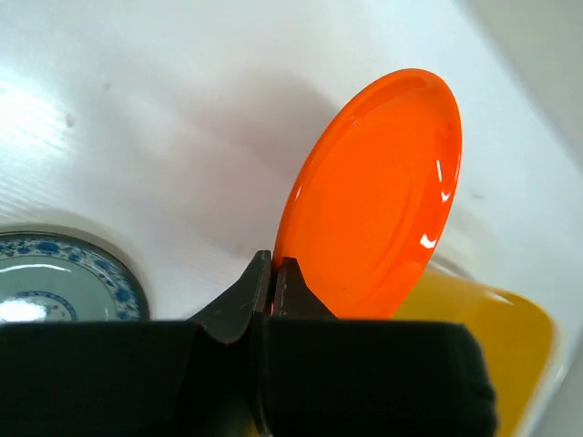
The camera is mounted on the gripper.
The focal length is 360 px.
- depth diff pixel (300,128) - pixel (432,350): 0.277 m
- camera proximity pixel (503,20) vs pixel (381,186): pixel (381,186)
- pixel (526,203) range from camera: 0.512 m
